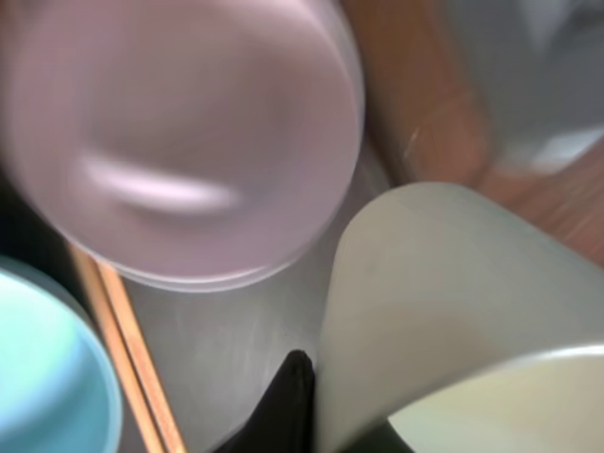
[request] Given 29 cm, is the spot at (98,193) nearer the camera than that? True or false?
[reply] true
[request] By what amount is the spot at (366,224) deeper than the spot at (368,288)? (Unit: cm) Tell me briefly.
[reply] That's about 3.0 cm.
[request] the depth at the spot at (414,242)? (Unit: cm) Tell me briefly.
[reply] Around 9.5 cm.
